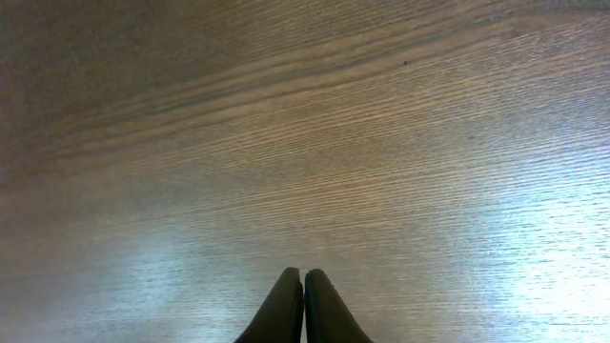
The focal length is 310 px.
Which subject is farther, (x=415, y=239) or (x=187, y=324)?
(x=187, y=324)

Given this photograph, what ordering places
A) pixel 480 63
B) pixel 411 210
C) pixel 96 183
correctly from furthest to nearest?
1. pixel 96 183
2. pixel 411 210
3. pixel 480 63

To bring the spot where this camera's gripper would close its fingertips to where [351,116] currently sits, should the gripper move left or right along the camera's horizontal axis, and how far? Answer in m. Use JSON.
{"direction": "right", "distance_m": 0.034}

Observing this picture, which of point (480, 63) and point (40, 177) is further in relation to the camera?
point (40, 177)

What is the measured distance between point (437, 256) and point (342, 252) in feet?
0.226

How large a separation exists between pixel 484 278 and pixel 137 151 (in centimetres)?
29.3

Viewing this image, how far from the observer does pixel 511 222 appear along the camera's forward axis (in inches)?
8.01

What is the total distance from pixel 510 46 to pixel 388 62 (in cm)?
7.0

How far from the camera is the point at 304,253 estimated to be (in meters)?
0.249

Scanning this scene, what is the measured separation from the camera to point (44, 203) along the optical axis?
0.314 metres

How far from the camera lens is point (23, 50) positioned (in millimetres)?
276

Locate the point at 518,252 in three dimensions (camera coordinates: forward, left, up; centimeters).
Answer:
(20.7, -14.6, -5.5)

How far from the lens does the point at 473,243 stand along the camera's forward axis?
21.3 centimetres

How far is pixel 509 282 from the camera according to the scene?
21.3 cm

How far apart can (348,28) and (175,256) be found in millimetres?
242

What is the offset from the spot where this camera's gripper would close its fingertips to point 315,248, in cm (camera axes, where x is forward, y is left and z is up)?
(15.1, -1.0, -2.7)

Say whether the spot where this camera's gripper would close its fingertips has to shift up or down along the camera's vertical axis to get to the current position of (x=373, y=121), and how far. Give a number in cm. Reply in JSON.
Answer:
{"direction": "up", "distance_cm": 6.8}

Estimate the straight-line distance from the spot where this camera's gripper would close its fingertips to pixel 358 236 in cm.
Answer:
14.6

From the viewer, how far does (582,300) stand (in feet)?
0.667

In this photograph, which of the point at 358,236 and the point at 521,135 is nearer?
the point at 521,135

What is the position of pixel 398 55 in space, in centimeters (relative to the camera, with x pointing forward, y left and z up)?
(19.8, -6.2, 7.4)

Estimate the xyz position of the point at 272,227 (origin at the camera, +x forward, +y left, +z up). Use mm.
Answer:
(251, 24, -46)

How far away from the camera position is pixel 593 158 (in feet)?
0.602

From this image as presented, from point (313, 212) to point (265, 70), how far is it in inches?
4.39

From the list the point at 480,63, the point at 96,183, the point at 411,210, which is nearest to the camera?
the point at 480,63

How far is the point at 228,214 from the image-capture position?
0.851 feet

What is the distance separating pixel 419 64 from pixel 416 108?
27mm
